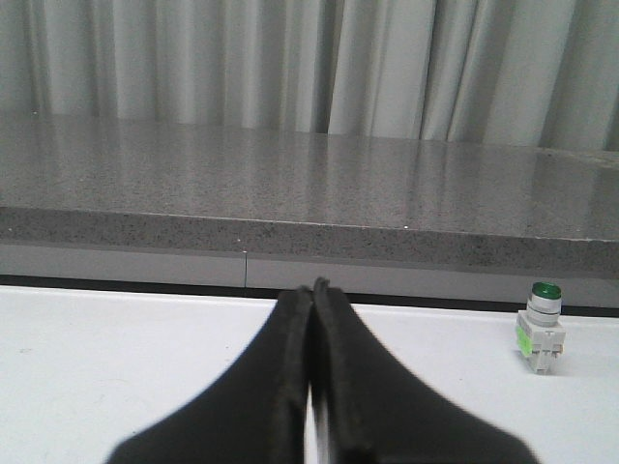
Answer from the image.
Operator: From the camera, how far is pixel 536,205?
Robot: 63.7 cm
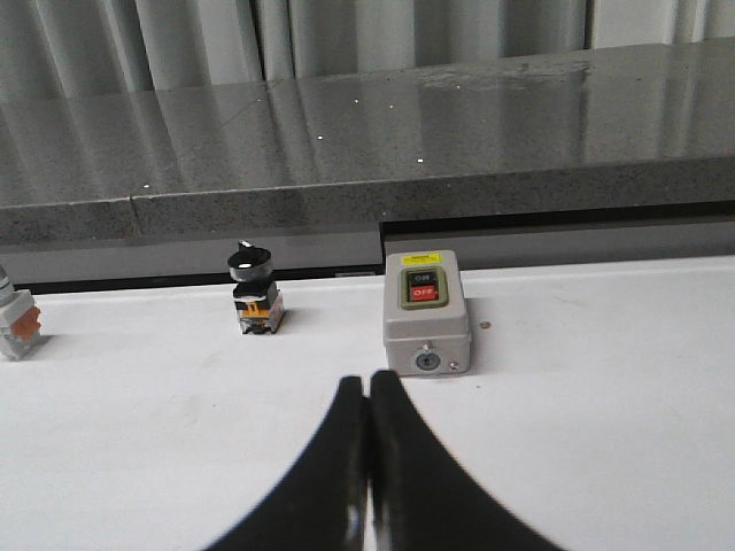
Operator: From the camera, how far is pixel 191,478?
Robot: 33.9 cm
